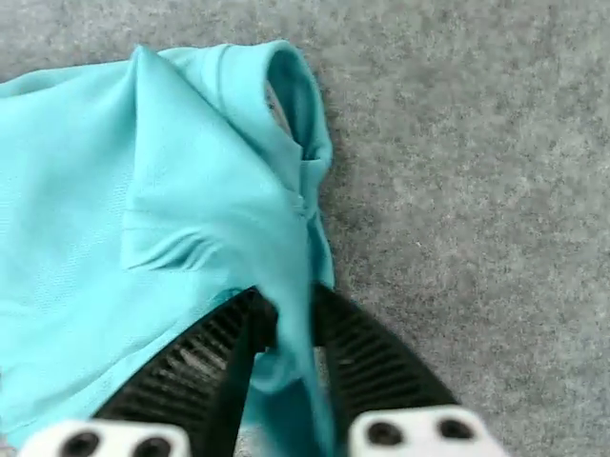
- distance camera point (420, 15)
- around 0.168 m
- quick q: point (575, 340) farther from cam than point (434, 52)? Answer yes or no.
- yes
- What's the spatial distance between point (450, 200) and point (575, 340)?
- around 0.096 m
